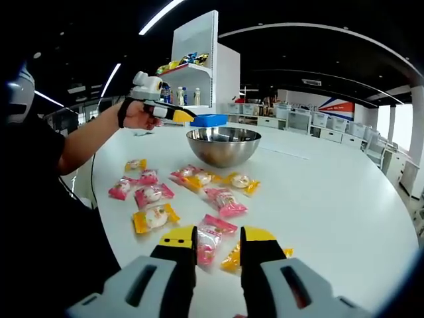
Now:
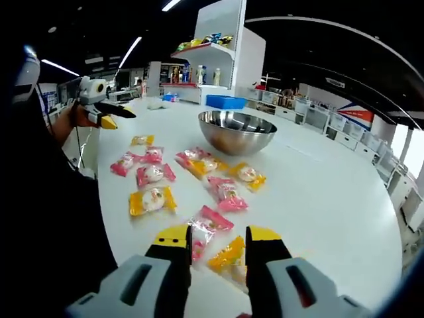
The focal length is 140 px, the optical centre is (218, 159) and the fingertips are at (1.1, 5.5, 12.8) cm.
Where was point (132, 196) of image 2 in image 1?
[135, 216]
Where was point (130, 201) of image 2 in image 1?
[134, 220]
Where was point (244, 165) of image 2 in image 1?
[235, 174]
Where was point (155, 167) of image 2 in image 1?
[153, 187]
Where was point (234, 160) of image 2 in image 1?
[225, 171]
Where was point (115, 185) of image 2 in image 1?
[116, 209]
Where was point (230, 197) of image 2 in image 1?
[229, 203]
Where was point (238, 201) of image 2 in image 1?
[237, 205]
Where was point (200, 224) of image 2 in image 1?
[206, 231]
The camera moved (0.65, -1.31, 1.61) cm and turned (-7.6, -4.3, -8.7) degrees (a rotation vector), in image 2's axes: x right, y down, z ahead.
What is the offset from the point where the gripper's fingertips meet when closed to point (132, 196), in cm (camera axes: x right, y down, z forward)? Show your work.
In image 1: (135, 216)
Lens distortion: too large to triangulate
Depth by eye ~ 18.3 cm
Right of the camera ~ -13.2 cm
Down from the camera ~ 5.7 cm
Offset = (right, down, depth) - fingertips = (-13.2, 5.7, 18.3) - (1.1, 5.5, 12.8) = (-14.3, 0.2, 5.5) cm
Would the fingertips close on that exact spot? no
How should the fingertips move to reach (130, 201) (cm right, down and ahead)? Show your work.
In image 1: (134, 220)
Lens distortion: too large to triangulate
Depth by eye ~ 17.4 cm
Right of the camera ~ -13.1 cm
Down from the camera ~ 6.3 cm
Offset = (right, down, depth) - fingertips = (-13.1, 6.3, 17.4) - (1.1, 5.5, 12.8) = (-14.2, 0.8, 4.6) cm
Would the fingertips close on that exact spot? no
